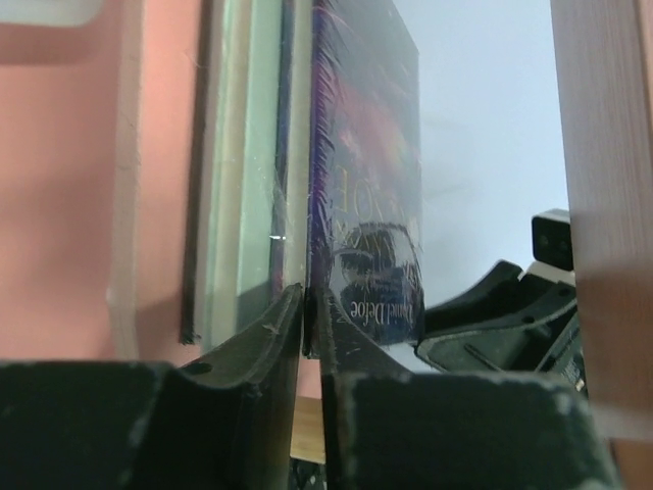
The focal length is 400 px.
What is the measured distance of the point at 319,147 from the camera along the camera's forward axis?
6.31 inches

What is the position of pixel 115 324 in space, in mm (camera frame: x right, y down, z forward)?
(-80, 29, 152)

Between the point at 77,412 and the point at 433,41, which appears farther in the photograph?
the point at 433,41

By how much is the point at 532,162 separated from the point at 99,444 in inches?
27.72

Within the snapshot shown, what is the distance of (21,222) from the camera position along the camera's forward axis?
10.34 inches

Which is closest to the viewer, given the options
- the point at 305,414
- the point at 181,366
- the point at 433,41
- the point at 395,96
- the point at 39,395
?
the point at 39,395

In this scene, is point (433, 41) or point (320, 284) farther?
point (433, 41)

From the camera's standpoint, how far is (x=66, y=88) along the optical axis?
29.2cm

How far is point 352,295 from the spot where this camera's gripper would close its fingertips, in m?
0.033

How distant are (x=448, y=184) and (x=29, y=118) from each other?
0.597 meters

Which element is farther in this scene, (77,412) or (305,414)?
(305,414)

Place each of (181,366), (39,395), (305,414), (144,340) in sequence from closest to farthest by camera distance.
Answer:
(39,395), (181,366), (144,340), (305,414)

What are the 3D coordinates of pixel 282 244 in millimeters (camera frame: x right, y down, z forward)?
(-17, -1, 155)

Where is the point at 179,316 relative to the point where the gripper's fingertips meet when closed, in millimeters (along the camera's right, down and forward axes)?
(-55, 11, 16)

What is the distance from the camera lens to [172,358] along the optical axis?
16.2 cm

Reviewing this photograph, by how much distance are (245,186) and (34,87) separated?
0.745ft

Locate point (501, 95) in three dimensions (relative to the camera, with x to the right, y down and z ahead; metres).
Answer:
(0.274, -0.236, 0.616)

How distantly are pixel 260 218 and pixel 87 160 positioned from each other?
224 millimetres

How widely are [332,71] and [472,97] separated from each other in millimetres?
543

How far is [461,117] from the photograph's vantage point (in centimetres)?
65.2

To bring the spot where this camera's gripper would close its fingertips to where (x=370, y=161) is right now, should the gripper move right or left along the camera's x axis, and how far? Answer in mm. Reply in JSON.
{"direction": "right", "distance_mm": 29}

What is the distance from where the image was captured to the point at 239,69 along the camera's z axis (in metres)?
0.163

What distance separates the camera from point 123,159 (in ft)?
0.518

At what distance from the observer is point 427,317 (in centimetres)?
29.1

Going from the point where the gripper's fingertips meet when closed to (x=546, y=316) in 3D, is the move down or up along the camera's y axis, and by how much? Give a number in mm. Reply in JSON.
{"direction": "down", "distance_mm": 27}

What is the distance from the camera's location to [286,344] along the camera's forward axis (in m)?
0.110

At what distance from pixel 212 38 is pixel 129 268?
115 millimetres
